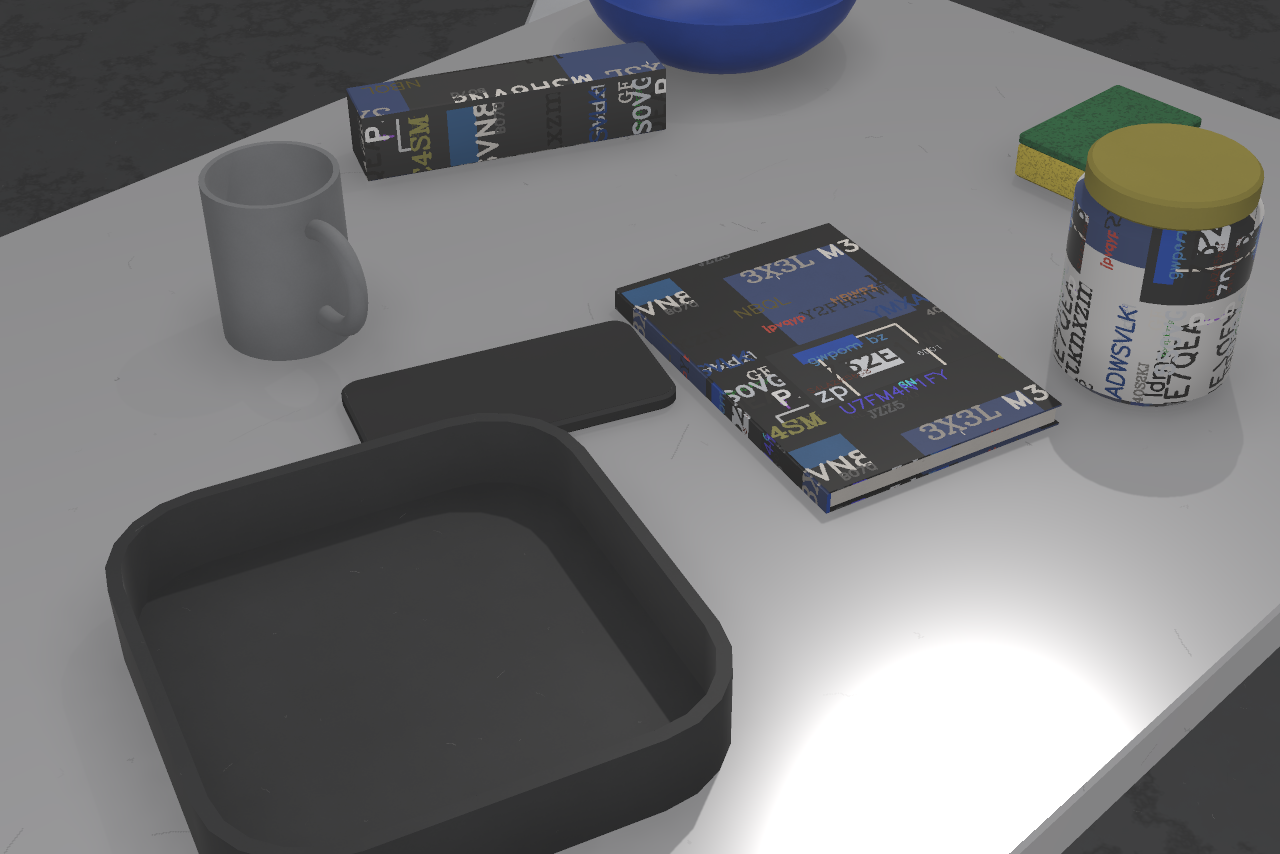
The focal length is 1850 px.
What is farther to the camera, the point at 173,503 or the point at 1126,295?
the point at 1126,295

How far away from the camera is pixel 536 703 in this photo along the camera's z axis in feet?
2.39

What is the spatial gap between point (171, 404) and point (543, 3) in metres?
1.40

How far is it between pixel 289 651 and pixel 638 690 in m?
0.14

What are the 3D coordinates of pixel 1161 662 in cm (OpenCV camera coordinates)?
(21.1, 9.5, 74.9)

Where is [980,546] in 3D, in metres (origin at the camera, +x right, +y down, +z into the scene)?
(0.148, 0.052, 0.807)

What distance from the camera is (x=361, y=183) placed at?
1071mm

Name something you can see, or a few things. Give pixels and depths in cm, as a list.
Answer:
- book (834, 364): 89.9 cm
- tray (420, 650): 75.3 cm

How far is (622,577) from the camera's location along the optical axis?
78.7cm

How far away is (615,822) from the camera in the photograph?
0.68 metres

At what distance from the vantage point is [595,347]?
0.92 meters

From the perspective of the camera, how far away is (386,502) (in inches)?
32.48

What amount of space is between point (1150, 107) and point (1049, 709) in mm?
481

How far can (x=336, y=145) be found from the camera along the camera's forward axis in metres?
1.11

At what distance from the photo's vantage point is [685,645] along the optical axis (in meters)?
0.74

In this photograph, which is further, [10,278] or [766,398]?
[10,278]

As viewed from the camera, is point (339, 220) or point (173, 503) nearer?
point (173, 503)

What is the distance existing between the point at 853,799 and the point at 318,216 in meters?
0.39
